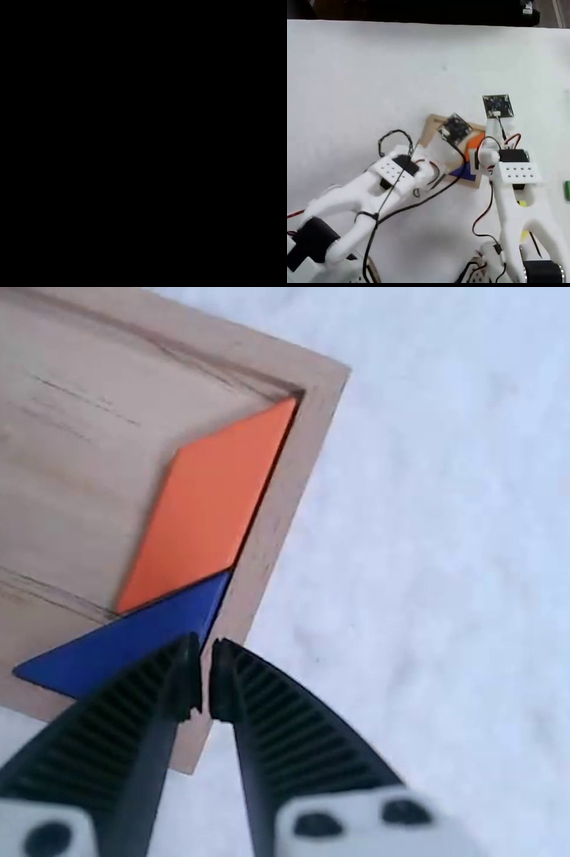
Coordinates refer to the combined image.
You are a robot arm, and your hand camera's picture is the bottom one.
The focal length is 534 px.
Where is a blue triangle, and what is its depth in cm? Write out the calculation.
Pixel: (127, 636)
Edges: (40, 685), (218, 602)
Apparent size = sqrt((218 - 40)^2 + (685 - 602)^2) = 196 px
Actual size: about 5.6 cm
Depth = focal length * actual size / apparent size = 534 * 5.6 / 196 = 15.3 cm
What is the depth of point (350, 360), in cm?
15.3
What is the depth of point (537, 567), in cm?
15.8
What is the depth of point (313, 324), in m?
0.152
